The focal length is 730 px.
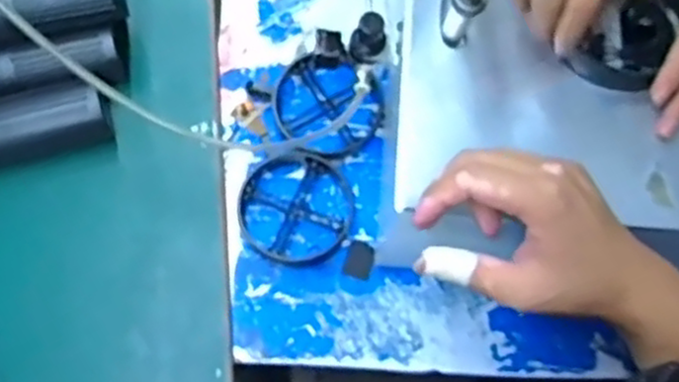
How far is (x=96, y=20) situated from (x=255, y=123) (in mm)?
166

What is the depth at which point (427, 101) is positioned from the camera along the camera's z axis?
0.527 m

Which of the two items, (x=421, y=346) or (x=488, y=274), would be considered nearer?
(x=488, y=274)

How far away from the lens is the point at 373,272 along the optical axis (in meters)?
0.638

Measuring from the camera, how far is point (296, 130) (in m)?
0.679

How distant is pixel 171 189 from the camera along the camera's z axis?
2.087 feet

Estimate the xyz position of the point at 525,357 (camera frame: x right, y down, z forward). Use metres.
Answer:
(0.154, 0.140, 0.621)

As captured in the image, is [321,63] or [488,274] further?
[321,63]

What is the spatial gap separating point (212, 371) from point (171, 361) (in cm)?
3.5

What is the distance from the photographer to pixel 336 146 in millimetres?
678

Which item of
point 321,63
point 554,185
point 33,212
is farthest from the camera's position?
point 33,212

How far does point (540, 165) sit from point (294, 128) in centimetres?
28.8

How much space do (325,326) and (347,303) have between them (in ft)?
0.089

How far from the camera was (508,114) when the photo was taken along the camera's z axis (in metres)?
0.521

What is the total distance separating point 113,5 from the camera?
594mm

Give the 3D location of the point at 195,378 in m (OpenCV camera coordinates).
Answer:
(-0.117, 0.151, 0.580)

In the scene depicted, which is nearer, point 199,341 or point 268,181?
point 199,341

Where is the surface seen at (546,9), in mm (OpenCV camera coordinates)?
(133, -117, 485)

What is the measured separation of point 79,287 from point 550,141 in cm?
39.6

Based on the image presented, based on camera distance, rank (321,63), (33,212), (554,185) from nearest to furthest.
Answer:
(554,185)
(321,63)
(33,212)

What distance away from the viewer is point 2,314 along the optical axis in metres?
0.591

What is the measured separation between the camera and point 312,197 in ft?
2.158

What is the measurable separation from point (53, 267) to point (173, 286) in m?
0.107
